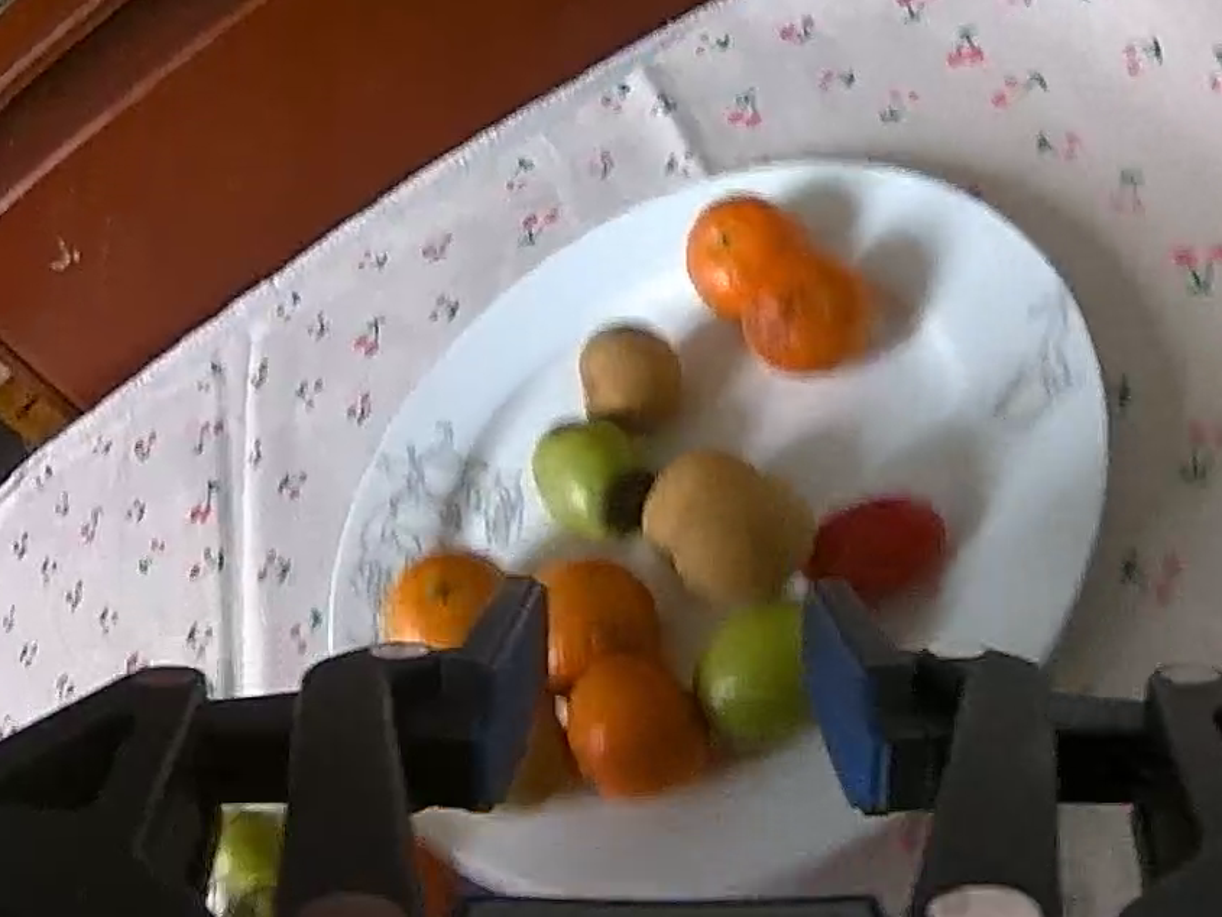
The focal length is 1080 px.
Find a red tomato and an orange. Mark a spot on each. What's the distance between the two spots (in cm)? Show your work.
Red tomato: pixel (884, 543), depth ≈ 21.2 cm
Orange: pixel (635, 732), depth ≈ 19.9 cm
Gap across the image ≈ 6.1 cm
Depth gap = 21.2 − 19.9 = 1.3 cm
Straight-line distance = √(gap across the image² + depth gap²) = √(6.1² + 1.3²) = 6.2 cm
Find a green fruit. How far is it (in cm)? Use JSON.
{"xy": [748, 674], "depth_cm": 19.9}
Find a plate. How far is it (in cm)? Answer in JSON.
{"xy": [972, 405], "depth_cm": 23.8}
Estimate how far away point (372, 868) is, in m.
0.06
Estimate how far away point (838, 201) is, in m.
0.29
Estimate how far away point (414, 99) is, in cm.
40.3
